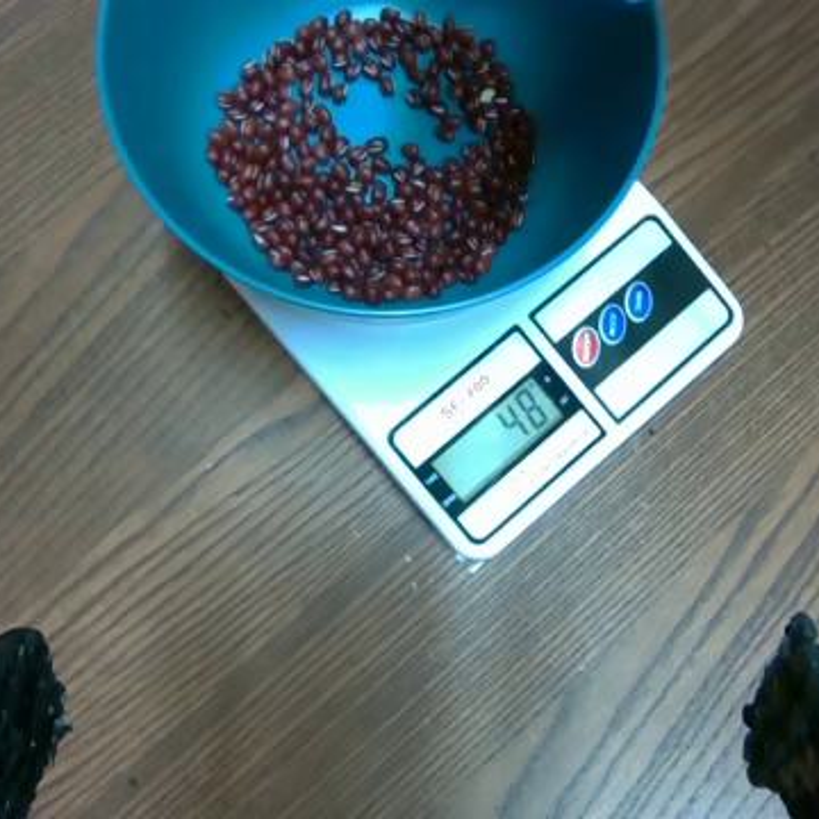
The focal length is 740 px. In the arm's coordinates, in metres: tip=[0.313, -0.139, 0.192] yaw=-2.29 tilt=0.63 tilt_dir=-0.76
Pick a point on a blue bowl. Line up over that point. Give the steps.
Blue bowl: pixel (583, 48)
Spot straight below the gripper: (402, 585)
Gap right in the image ≈ 0.060 m
Gap up in the image ≈ 0.185 m
Image right, in the arm's axes = (cos(yaw), sin(yaw)) = (cos(-2.29), sin(-2.29)) = (-0.659, -0.752)
Image up, in the arm's axes = (-sin(yaw), cos(yaw)) = (0.752, -0.659)
Move = gap right · image right + gap up · image up = 0.060 · (-0.659, -0.752) + 0.185 · (0.752, -0.659) = (0.100, -0.167) m
Target = tip + move = (0.313, -0.139) + (0.100, -0.167) = (0.413, -0.306) m
Distance to move = √(0.100² + (-0.167)²) = 0.195 m
Lined up before the move (within 0.02 m)? 0.195 ≥ 0.02, so no
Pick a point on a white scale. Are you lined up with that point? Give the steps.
White scale: pixel (492, 394)
Spot straight below the gripper: (402, 585)
Gap right in the image ≈ 0.033 m
Gap up in the image ≈ 0.073 m
Image right, in the arm's axes = (cos(yaw), sin(yaw)) = (cos(-2.29), sin(-2.29)) = (-0.659, -0.752)
Image up, in the arm's axes = (-sin(yaw), cos(yaw)) = (0.752, -0.659)
Move = gap right · image right + gap up · image up = 0.033 · (-0.659, -0.752) + 0.073 · (0.752, -0.659) = (0.033, -0.073) m
Target = tip + move = (0.313, -0.139) + (0.033, -0.073) = (0.346, -0.212) m
Distance to move = √(0.033² + (-0.073)²) = 0.080 m
Lined up (within 0.02 m)? 0.080 ≥ 0.02, so no
